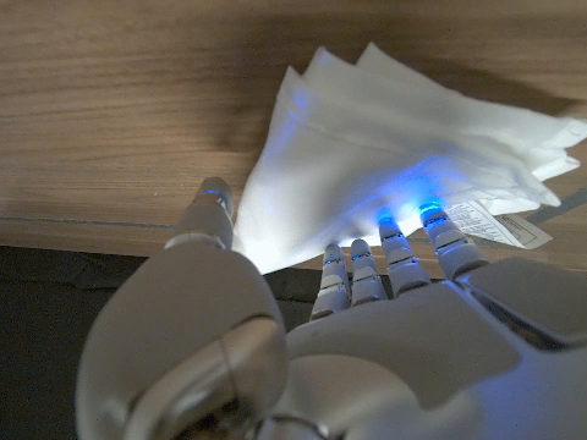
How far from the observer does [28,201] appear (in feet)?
1.007

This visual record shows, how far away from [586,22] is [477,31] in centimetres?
2.9

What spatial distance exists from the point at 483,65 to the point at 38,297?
108.9 cm

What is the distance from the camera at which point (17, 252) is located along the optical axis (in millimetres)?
814

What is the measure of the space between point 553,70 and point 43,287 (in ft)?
3.577

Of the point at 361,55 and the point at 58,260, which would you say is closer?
the point at 361,55

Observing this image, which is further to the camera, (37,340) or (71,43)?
(37,340)

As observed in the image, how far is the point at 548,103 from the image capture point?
11.0 centimetres

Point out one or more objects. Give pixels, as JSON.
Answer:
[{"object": "napkin", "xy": [391, 128]}]

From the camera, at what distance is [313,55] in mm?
101

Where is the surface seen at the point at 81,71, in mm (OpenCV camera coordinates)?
(-91, -58, 119)

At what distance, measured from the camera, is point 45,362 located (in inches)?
29.27

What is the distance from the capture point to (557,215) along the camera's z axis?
202mm

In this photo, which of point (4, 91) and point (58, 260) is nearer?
point (4, 91)

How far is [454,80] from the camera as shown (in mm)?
100

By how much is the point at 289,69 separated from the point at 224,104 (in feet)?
0.126

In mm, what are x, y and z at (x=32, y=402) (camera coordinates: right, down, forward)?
(-724, 468, 732)

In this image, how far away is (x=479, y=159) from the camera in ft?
0.386
